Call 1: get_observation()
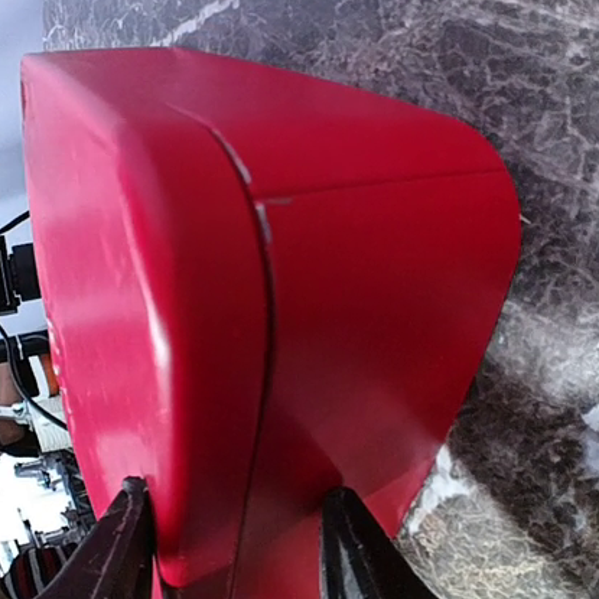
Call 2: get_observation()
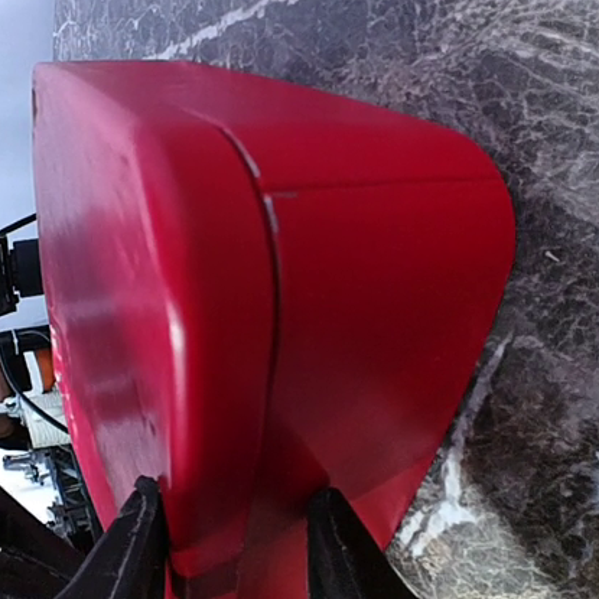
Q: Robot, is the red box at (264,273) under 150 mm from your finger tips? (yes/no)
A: yes
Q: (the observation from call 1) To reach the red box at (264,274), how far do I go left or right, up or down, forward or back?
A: 3 mm right, 63 mm up, 16 mm back
